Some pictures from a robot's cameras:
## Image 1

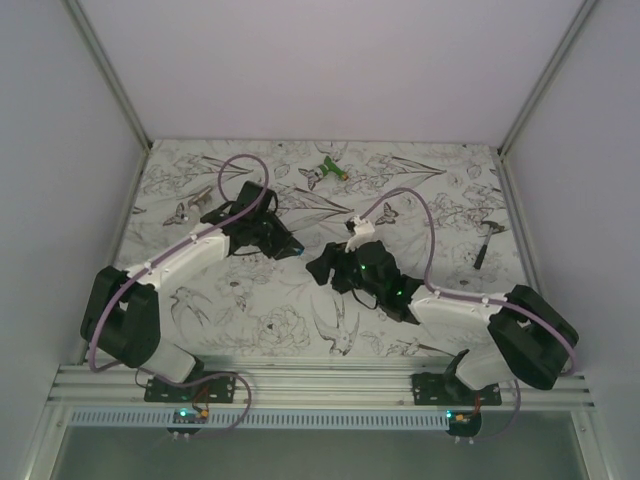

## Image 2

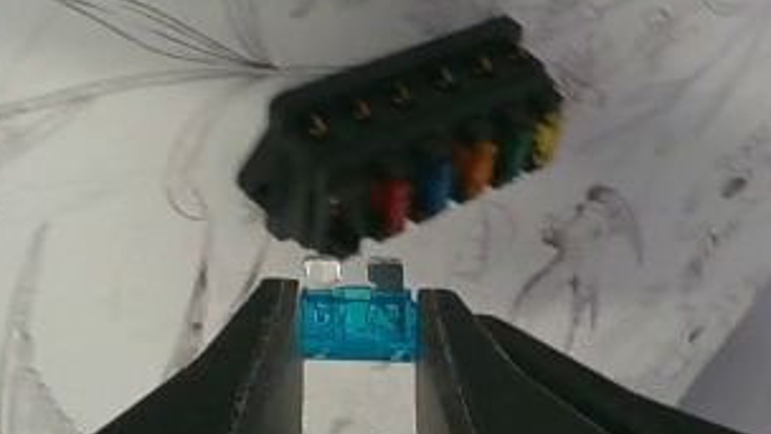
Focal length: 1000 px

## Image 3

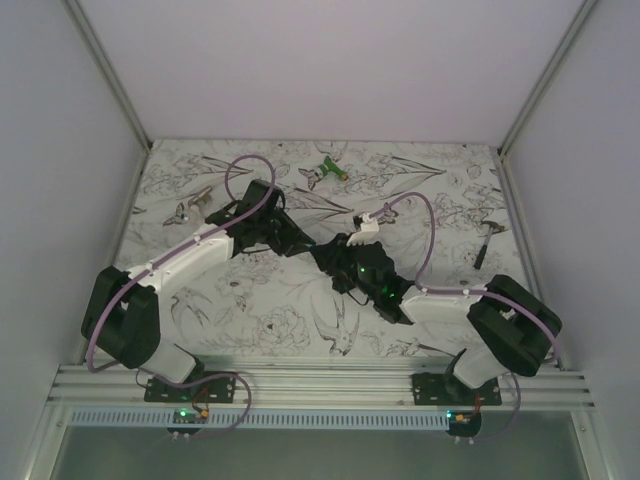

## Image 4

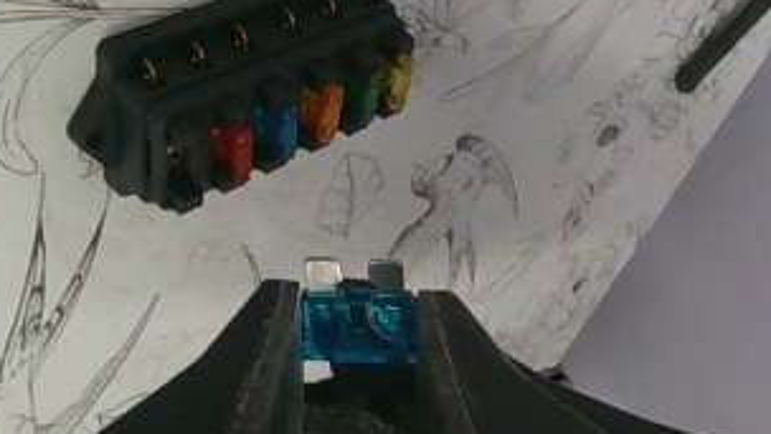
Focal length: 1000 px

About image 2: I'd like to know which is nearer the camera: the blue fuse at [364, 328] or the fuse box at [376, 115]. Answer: The blue fuse
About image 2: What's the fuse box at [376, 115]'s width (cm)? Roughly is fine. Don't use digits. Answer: Five centimetres
